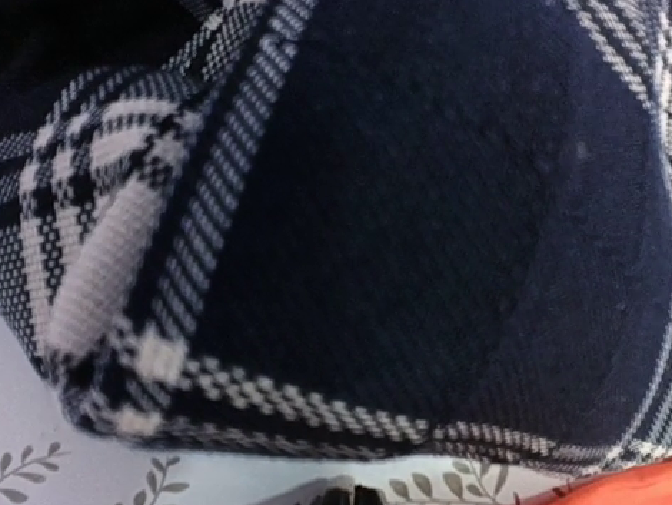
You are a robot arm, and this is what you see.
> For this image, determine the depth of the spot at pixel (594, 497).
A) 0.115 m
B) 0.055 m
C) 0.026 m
A)
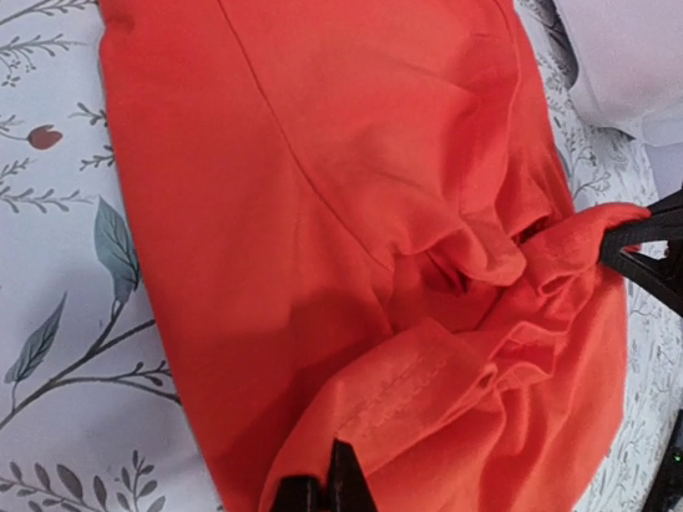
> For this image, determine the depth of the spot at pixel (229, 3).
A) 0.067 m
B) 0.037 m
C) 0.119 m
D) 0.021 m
C)
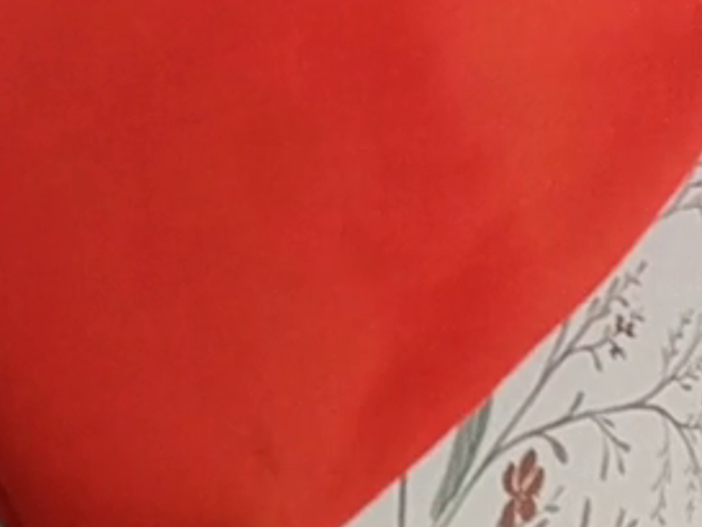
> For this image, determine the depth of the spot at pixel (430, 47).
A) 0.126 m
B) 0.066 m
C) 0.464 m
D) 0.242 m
A)
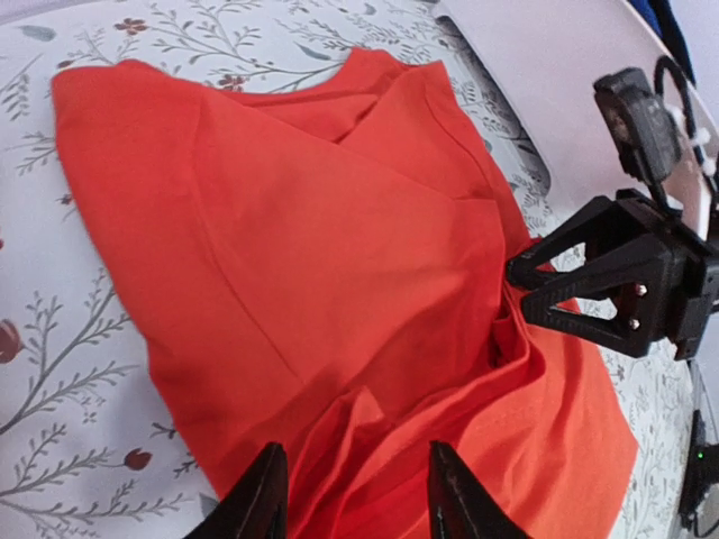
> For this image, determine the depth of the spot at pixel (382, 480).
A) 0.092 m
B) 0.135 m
B)
